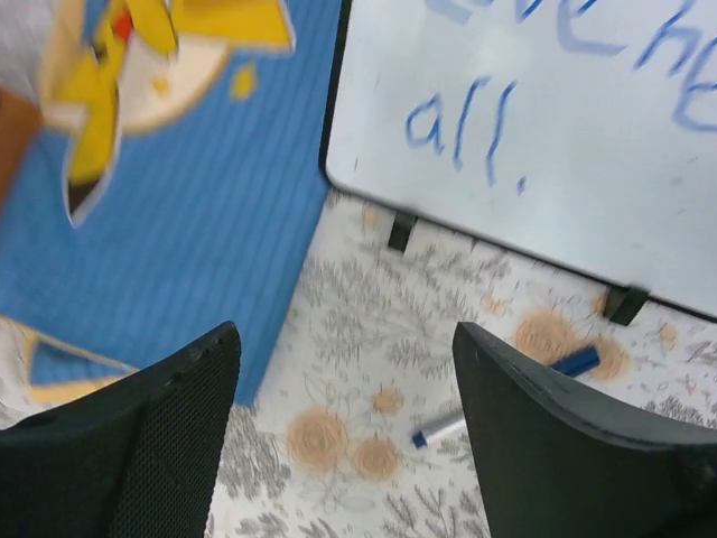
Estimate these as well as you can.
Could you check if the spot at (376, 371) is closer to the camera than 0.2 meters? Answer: no
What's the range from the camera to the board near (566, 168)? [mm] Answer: Approximately 283 millimeters.
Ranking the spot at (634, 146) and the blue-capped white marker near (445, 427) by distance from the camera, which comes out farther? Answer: The blue-capped white marker near (445, 427) is the more distant one.
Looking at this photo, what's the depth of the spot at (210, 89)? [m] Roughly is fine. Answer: Roughly 0.38 meters.
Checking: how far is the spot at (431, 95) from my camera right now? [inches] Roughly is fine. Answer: About 11 inches from the camera.
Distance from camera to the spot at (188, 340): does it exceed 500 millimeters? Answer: no
